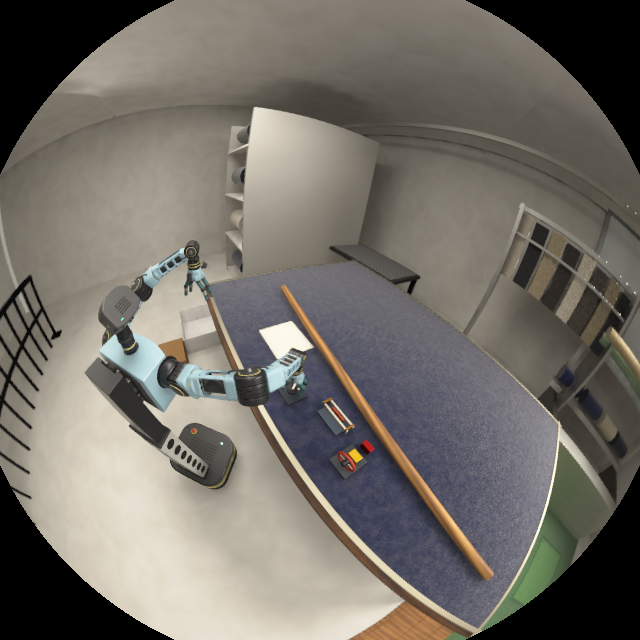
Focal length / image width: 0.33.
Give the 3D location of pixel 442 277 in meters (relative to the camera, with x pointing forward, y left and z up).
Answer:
(3.488, -2.313, 0.803)

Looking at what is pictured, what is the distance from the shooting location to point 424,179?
10.106 ft

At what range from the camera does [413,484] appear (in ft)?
2.29

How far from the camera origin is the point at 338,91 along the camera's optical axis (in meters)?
1.87

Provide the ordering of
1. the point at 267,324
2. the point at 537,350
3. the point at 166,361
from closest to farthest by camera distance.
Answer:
the point at 166,361 → the point at 267,324 → the point at 537,350

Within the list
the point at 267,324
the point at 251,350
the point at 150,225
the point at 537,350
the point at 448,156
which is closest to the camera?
the point at 251,350

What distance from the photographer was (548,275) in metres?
1.25

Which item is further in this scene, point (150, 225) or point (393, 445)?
point (150, 225)

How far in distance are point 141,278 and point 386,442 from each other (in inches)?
52.73

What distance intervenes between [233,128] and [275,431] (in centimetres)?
397.9

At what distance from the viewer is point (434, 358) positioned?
1.46m

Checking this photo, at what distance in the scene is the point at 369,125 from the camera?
2524 millimetres

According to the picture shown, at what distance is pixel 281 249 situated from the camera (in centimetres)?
293.7

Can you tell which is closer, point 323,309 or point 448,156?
point 323,309

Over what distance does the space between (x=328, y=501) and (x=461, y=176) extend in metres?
4.43

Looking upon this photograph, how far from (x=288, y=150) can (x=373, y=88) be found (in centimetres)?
162.9

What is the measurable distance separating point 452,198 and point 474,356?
9.631ft

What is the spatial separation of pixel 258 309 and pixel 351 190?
8.521 feet

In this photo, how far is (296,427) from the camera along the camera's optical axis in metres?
0.93

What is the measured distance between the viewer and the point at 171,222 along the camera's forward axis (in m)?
3.31

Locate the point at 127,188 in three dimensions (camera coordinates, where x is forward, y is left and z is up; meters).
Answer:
(2.268, 3.684, 2.516)

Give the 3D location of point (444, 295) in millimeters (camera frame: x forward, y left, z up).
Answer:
(3549, -2377, 468)

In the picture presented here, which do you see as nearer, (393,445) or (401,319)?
(393,445)
